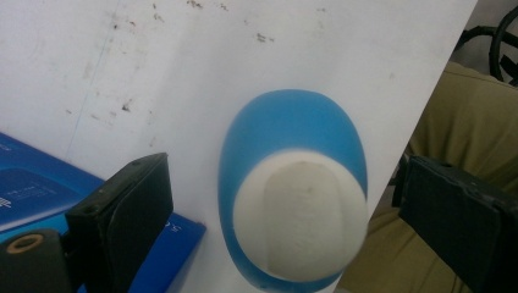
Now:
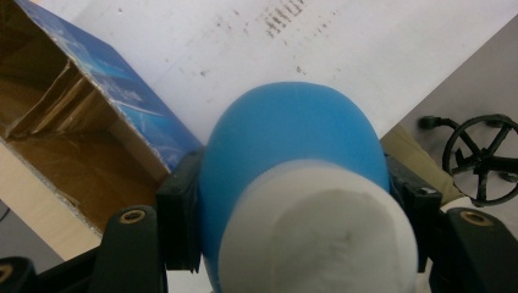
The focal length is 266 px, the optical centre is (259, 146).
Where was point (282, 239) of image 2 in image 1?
moved
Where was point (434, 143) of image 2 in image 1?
[471, 62]
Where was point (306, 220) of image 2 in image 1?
moved
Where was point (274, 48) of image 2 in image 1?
[210, 22]
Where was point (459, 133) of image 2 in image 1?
[501, 38]
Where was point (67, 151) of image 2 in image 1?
out of view
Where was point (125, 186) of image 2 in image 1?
out of view
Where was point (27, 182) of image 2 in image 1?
out of view
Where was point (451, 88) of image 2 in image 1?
out of view
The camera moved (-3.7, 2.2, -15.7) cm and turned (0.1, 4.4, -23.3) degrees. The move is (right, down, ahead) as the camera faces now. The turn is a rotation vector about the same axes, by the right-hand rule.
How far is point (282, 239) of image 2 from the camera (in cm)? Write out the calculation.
Match in image 1: it moved, so can't triangulate
Depth by eye ≈ 5.5 cm
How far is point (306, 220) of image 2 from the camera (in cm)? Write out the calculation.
Match in image 1: it moved, so can't triangulate
Depth by eye ≈ 5.5 cm
